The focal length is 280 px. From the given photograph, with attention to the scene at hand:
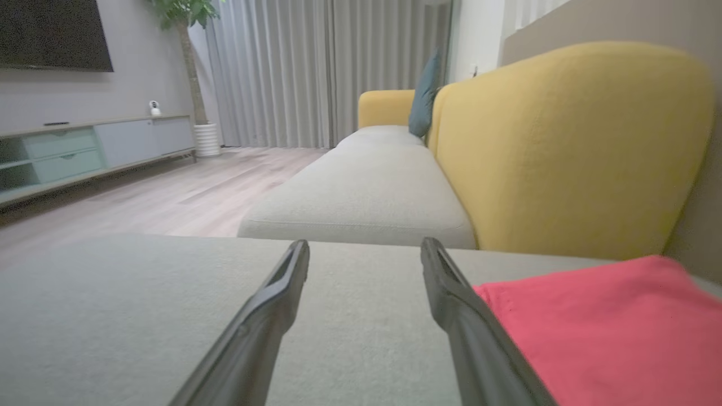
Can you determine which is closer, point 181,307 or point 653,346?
point 653,346

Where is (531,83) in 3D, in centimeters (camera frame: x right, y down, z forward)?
(28.7, -24.0, 46.3)

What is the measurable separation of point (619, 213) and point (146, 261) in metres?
0.756

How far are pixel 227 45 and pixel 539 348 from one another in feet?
14.533

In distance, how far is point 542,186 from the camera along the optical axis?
1.539 ft

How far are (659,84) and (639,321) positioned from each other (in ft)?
1.436

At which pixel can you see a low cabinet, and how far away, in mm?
(85,152), 1842 mm

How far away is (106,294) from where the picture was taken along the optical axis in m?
0.317

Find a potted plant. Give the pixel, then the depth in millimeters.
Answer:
[188, 67], 2948 millimeters

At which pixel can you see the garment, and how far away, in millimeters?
(609,326), 169 millimeters

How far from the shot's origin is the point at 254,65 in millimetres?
3513

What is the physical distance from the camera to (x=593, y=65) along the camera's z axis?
1.320ft

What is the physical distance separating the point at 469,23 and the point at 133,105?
3.093 metres

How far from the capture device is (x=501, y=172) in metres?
0.527

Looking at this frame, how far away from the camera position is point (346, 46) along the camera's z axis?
130.14 inches

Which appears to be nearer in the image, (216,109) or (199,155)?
(199,155)

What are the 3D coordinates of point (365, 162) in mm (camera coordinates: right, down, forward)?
(12, -229, 1019)

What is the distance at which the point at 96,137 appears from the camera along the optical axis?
6.216 feet

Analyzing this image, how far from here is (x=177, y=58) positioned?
298.9cm

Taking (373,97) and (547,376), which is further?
(373,97)
